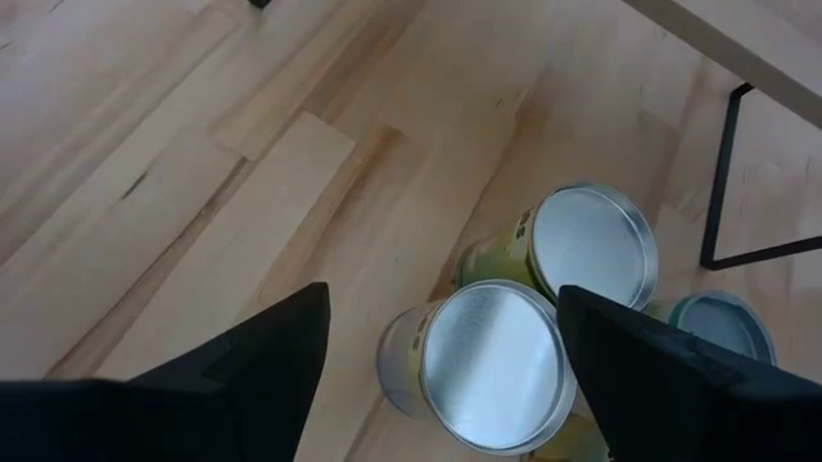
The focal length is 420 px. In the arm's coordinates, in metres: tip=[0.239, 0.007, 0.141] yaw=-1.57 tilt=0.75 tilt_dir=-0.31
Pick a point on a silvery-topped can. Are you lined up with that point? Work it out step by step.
Silvery-topped can: pixel (495, 366)
Going straight down, the gripper lands at: (361, 353)
Offset right in the picture ~ 0.039 m
Offset up in the picture ~ -0.012 m
Picture right, in the arm's axes = (cos(yaw), sin(yaw)) = (cos(-1.57), sin(-1.57)) = (0.001, -1.000)
Picture up, in the arm's axes = (-sin(yaw), cos(yaw)) = (1.000, 0.001)
Move = offset right * picture right + offset up * picture up = 0.039 * (0.001, -1.000) + (-0.012) * (1.000, 0.001) = (-0.012, -0.039) m
Target = tip + move = (0.239, 0.007) + (-0.012, -0.039) = (0.227, -0.032) m
Distance to move = sqrt((-0.012)**2 + (-0.039)**2) = 0.041 m
Lined up (within 0.02 m)? 0.041 >= 0.02, so no
